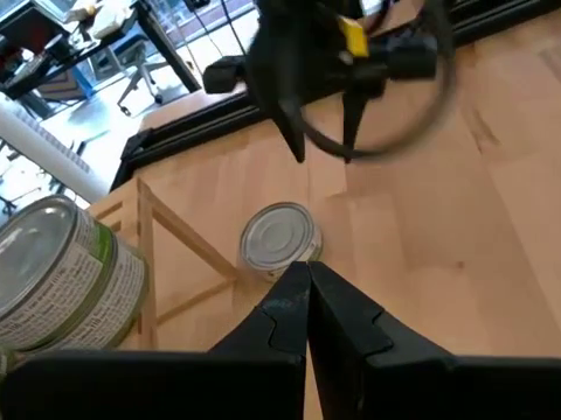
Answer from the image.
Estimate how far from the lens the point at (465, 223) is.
Maybe 34.6 cm.
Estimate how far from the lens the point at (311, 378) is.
Maybe 32.3 cm.
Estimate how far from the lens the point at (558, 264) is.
Maybe 29.4 cm.
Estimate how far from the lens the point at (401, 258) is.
Maybe 35.4 cm.
